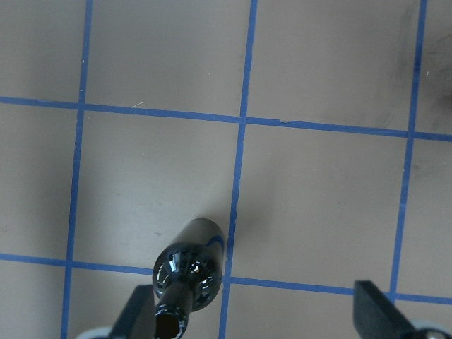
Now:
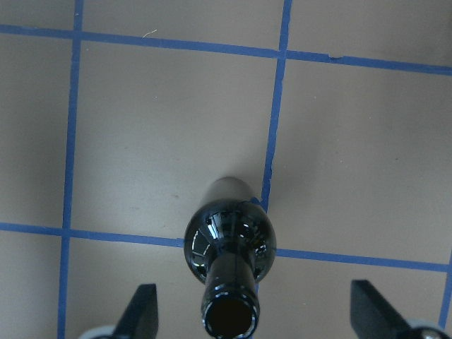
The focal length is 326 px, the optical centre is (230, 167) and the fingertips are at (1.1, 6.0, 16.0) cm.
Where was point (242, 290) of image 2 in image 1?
[177, 309]
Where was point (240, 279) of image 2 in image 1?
[179, 302]
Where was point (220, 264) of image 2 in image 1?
[169, 291]
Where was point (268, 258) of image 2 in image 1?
[214, 286]
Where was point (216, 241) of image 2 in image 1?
[173, 274]
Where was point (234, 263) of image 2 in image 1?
[180, 290]
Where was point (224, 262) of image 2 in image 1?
[173, 289]
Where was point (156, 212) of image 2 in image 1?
[142, 246]
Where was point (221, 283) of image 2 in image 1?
[164, 303]
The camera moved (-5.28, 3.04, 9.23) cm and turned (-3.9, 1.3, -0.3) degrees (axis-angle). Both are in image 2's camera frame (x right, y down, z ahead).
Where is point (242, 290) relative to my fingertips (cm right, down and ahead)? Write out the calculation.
Match in image 1: (177, 309)
Lens distortion: small
Corrected for the turn = (177, 309) rotated by (3.9, -1.3, 0.3) degrees = (170, 284)
Shift in x = 170 - 242 = -72 px
Pixels from centre = 170 - 230 = -60 px
Depth = (focal length * move right - pixels from centre * move ahead) / shift = (326 * (-5.28) - (-60) * 9.23) / (-72) = (-1721.28 - (-553.8)) / (-72) = -1167.48 / (-72) = 16.2 cm
Right of the camera = (x - centre x) * depth / focal length = (242 - 230) * 16.2 / 326 = 0.6 cm
Down from the camera = (y - centre y) * depth / focal length = (290 - 167) * 16.2 / 326 = 6.1 cm
Offset = (right, down, depth) - fingertips = (0.6, 6.1, 16.2) - (1.1, 6.0, 16.0) = (-0.5, 0.1, 0.2) cm
Between the fingers? yes
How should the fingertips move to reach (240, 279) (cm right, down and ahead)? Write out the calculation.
Match in image 1: (179, 302)
Lens distortion: small
Corrected for the turn = (179, 302) rotated by (3.9, -1.3, 0.3) degrees = (172, 277)
Shift in x = 172 - 240 = -68 px
Pixels from centre = 172 - 230 = -58 px
Depth = (focal length * move right - pixels from centre * move ahead) / shift = (326 * (-5.28) - (-58) * 9.23) / (-68) = (-1721.28 - (-535.34)) / (-68) = -1185.94 / (-68) = 17.4 cm
Right of the camera = (x - centre x) * depth / focal length = (240 - 230) * 17.4 / 326 = 0.5 cm
Down from the camera = (y - centre y) * depth / focal length = (279 - 167) * 17.4 / 326 = 6.0 cm
Offset = (right, down, depth) - fingertips = (0.5, 6.0, 17.4) - (1.1, 6.0, 16.0) = (-0.6, 0.0, 1.4) cm
Between the fingers? maybe
